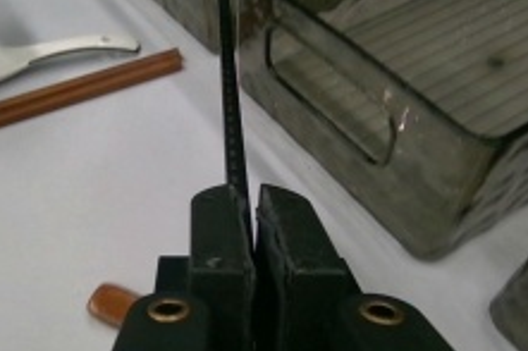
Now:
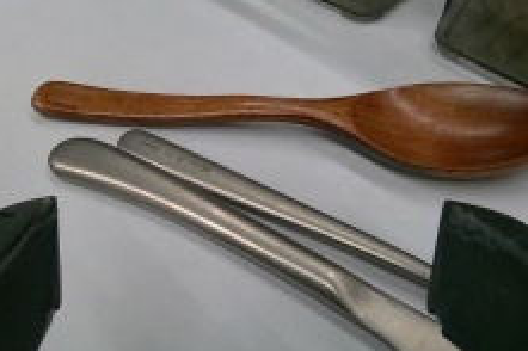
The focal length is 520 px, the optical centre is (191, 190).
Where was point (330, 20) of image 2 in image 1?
[388, 251]
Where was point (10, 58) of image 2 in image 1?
[79, 234]
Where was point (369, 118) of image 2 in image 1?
out of view
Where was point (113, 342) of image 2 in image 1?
out of view
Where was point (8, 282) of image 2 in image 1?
on the gripper
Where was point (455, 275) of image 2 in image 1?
on the gripper
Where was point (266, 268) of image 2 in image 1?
out of view
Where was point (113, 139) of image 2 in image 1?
out of view
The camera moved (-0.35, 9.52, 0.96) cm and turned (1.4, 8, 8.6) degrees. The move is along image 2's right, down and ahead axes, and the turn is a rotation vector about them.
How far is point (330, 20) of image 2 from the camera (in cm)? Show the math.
Match in image 1: (388, 251)
Lens distortion: small
Corrected for the turn = (388, 251) rotated by (-1.4, -8, -8.6) degrees = (317, 237)
Parallax in y = 237 - 20 = 217 px
Pixels from centre = 237 - 190 = 47 px
Depth = (focal length * move down - pixels from centre * move ahead) / parallax = (520 * 9.52 - 47 * 0.96) / 217 = (4950.4 - 45.12) / 217 = 4905.28 / 217 = 22.6 cm
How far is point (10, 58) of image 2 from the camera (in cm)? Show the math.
Match in image 1: (79, 234)
Lens distortion: small
Corrected for the turn = (79, 234) rotated by (-1.4, -8, -8.6) degrees = (9, 271)
Parallax in y = 271 - 58 = 213 px
Pixels from centre = 271 - 190 = 81 px
Depth = (focal length * move down - pixels from centre * move ahead) / parallax = (520 * 9.52 - 81 * 0.96) / 213 = (4950.4 - 77.76) / 213 = 4872.64 / 213 = 22.9 cm
